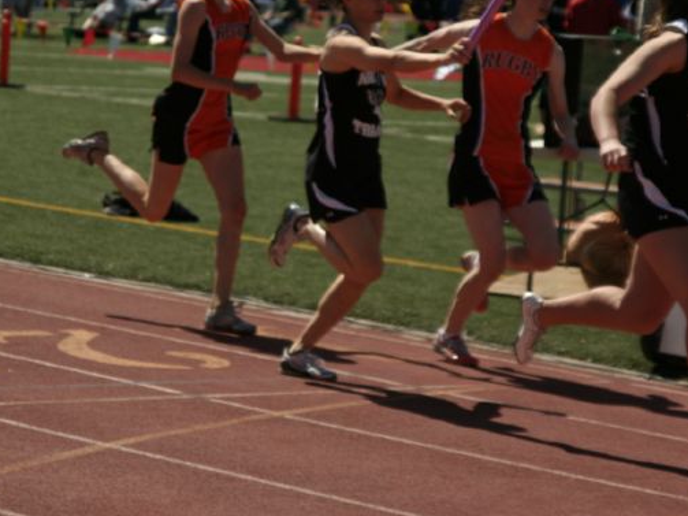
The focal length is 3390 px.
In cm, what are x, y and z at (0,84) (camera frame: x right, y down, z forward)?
(-468, -237, 4619)

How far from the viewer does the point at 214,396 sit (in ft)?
48.7

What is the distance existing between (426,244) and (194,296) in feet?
18.0

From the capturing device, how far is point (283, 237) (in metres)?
17.7

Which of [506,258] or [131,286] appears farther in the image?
[131,286]

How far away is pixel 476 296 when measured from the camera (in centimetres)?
1747

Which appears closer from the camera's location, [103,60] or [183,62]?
[183,62]

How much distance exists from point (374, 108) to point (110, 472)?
476 centimetres

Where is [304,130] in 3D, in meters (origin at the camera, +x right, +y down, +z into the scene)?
(-0.48, -1.56, 41.46)

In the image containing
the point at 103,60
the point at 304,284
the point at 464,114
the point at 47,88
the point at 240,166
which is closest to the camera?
the point at 464,114

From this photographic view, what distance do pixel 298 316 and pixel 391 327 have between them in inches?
22.6

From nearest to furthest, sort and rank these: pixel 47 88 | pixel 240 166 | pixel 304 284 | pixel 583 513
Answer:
pixel 583 513 → pixel 240 166 → pixel 304 284 → pixel 47 88

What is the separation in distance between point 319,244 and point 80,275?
469cm

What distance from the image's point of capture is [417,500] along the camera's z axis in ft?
39.0

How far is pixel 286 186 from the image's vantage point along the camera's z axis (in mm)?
30733

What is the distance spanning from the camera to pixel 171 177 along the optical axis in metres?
18.6

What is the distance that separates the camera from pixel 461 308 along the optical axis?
17599mm

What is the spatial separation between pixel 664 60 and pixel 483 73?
3.76 m

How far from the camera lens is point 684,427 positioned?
15727 millimetres

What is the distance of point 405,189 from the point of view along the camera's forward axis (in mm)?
32010

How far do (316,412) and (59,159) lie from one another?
17.7 metres

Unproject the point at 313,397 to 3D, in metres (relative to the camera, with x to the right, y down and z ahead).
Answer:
(-0.14, 0.63, 15.27)

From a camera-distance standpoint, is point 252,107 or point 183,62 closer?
point 183,62
